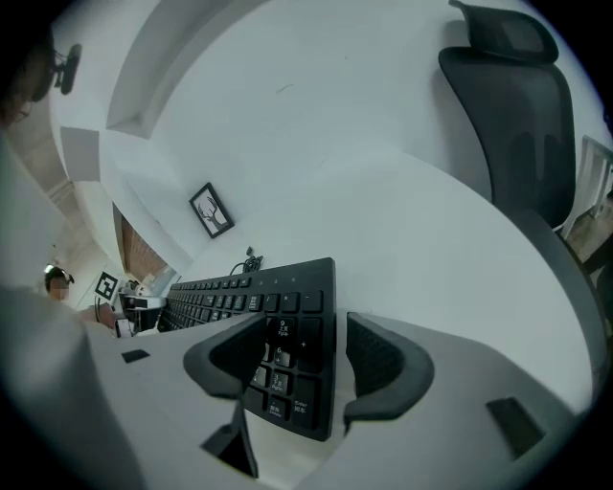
the surface at <205, 329> vs the surface at <259, 323> closest ... The surface at <205, 329>.
lens-to-surface at <212, 142> distance ... 0.374 m.
depth at the surface at <319, 204> ... 0.286 m.
